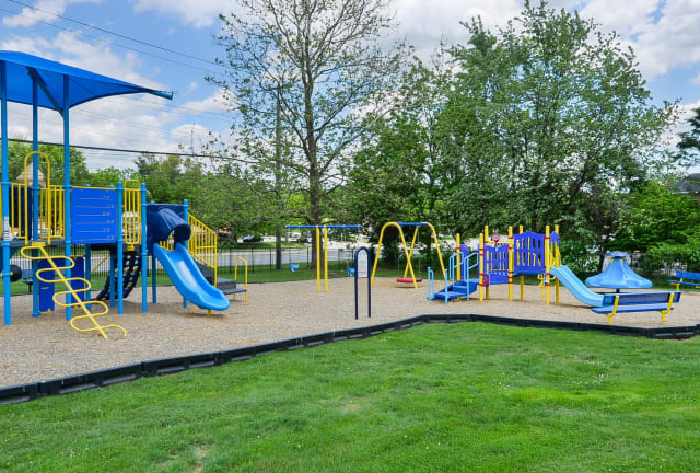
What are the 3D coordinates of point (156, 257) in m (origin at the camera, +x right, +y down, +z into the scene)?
(-4.14, 0.46, 12.34)

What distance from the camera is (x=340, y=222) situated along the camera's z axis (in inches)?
920

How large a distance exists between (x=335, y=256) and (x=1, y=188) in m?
32.8

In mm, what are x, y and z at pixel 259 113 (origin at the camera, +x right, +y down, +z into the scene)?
(-3396, -4655, 21592)

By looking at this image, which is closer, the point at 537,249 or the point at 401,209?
the point at 537,249

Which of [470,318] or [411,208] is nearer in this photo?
[470,318]

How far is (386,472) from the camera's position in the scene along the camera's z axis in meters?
3.60

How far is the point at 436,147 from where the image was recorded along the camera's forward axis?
79.7ft

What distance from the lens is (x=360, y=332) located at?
916 centimetres

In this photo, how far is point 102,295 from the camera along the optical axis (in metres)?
13.2

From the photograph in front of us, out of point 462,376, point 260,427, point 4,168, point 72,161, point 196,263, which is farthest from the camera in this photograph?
point 72,161

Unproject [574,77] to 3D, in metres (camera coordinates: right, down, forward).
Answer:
(8.39, -5.94, 20.97)

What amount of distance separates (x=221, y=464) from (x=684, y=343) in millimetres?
7536

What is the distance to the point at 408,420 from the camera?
15.3 ft

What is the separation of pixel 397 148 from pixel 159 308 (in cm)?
1435

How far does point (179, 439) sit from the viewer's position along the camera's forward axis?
4.36m

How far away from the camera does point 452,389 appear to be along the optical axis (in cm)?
571

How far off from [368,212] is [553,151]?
8059 millimetres

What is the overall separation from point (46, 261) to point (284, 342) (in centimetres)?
582

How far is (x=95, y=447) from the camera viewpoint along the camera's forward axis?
4.24 metres

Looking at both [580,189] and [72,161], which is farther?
[72,161]

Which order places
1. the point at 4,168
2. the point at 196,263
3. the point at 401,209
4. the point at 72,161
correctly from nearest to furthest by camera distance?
1. the point at 4,168
2. the point at 196,263
3. the point at 401,209
4. the point at 72,161

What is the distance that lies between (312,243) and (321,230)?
2550 millimetres
